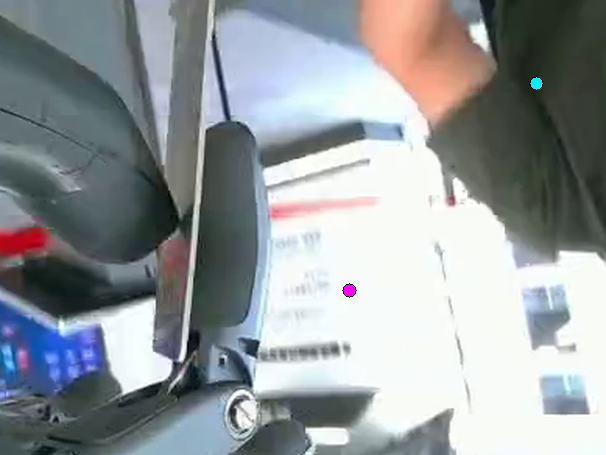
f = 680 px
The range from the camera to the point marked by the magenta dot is 4.86 m.
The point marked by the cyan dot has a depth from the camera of 0.76 m.
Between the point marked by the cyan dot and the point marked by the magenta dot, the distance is 4.15 m.
